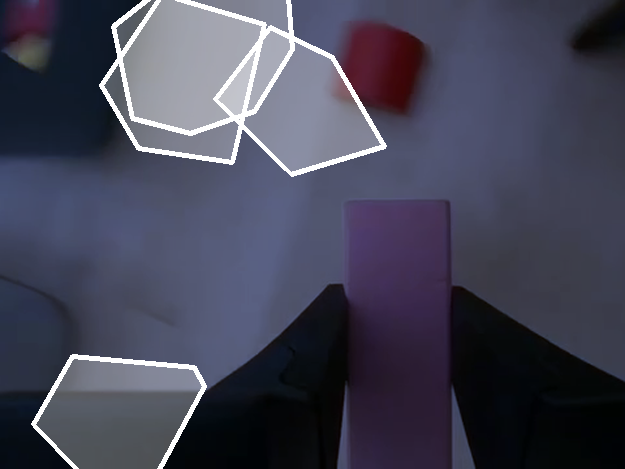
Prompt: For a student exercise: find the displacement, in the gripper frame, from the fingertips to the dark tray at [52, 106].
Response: The move is 142 millimetres left, 48 millimetres up and 94 millimetres forward.

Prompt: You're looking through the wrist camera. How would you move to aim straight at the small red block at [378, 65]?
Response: Shift 1 millimetre left and 63 millimetres up.

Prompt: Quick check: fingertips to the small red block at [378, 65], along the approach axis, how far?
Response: 85 millimetres in the pointing direction.

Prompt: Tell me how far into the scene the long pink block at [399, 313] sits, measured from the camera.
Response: The camera is 91 millimetres from the long pink block at [399, 313].

